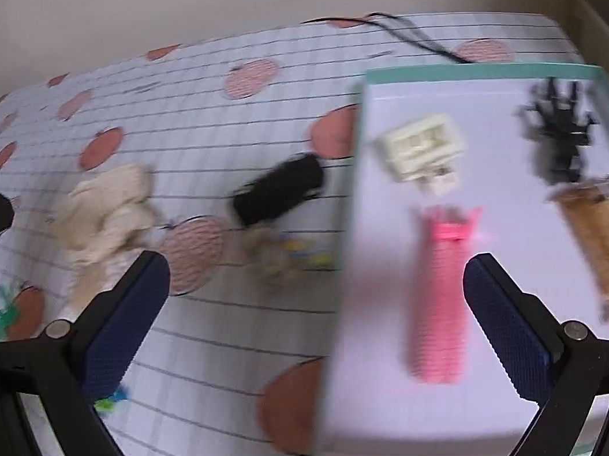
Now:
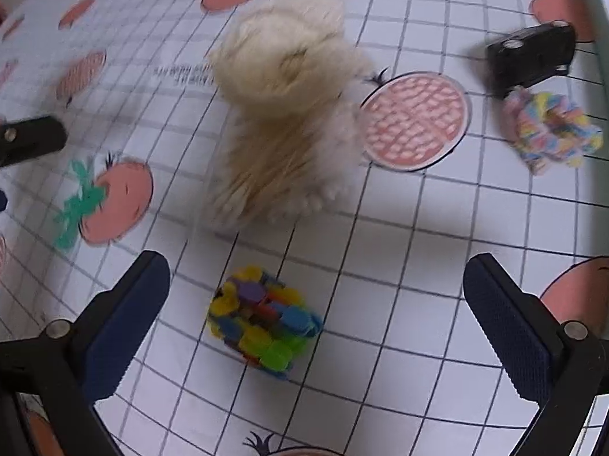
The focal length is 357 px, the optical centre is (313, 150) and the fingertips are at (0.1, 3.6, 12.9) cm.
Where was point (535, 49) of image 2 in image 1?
[272, 187]
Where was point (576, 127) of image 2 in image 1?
[293, 251]
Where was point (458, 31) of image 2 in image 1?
[237, 173]
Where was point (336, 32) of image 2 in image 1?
[130, 198]
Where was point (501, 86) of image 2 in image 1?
[250, 222]
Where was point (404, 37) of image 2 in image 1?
[195, 186]
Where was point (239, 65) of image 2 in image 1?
[70, 229]
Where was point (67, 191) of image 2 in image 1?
out of view
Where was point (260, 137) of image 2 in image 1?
[85, 276]
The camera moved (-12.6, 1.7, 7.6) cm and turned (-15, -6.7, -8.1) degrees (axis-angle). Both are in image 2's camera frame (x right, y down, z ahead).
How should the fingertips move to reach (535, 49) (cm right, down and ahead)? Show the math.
Same point in image 1: (272, 187)
Lens distortion: too large to triangulate
Depth by eye ≈ 16.4 cm
Right of the camera ≈ 12.3 cm
Down from the camera ≈ -5.6 cm
From the fingertips = (right, down, depth) - fingertips = (12.3, -5.6, 16.4) - (0.1, 3.6, 12.9) = (12.2, -9.2, 3.5) cm
If I closed now, would that point be between the fingertips? no
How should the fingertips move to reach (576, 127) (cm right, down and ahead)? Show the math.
Same point in image 1: (293, 251)
Lens distortion: too large to triangulate
Depth by eye ≈ 14.4 cm
Right of the camera ≈ 13.4 cm
Down from the camera ≈ -1.2 cm
From the fingertips = (right, down, depth) - fingertips = (13.4, -1.2, 14.4) - (0.1, 3.6, 12.9) = (13.3, -4.8, 1.5) cm
If I closed now, would that point be between the fingertips? no
